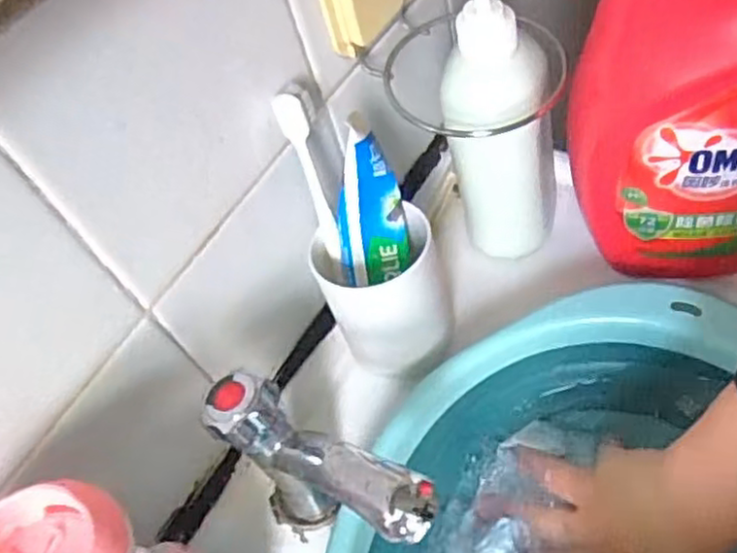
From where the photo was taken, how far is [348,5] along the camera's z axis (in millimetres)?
391

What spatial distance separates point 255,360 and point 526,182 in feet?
0.707

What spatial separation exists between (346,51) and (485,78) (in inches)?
3.34

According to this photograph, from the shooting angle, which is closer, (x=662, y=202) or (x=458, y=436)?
(x=662, y=202)

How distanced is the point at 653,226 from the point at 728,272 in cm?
8.5

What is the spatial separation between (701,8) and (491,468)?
0.996 ft

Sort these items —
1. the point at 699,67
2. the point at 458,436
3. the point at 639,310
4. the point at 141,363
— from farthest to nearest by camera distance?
the point at 458,436
the point at 639,310
the point at 141,363
the point at 699,67

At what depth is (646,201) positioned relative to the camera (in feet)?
1.308

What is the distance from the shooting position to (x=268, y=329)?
1.496ft

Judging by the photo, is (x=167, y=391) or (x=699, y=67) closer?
(x=699, y=67)

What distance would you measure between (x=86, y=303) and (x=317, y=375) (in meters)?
0.175

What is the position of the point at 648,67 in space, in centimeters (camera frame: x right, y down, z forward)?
(13.8, -10.4, 32.3)

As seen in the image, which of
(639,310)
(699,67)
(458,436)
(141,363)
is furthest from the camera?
(458,436)

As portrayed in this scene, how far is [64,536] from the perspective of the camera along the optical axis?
297 mm

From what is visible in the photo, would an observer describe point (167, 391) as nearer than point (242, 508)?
Yes

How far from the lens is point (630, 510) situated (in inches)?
14.93

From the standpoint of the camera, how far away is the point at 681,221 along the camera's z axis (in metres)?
0.406

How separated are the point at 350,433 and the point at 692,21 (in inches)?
12.52

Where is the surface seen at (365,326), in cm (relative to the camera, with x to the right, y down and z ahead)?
(0.1, 2.8, 42.6)

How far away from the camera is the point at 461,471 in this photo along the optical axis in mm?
453

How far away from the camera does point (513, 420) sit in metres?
0.470

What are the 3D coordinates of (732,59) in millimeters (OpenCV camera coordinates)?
(171, -102, 299)

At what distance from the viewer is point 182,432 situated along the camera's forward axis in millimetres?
423
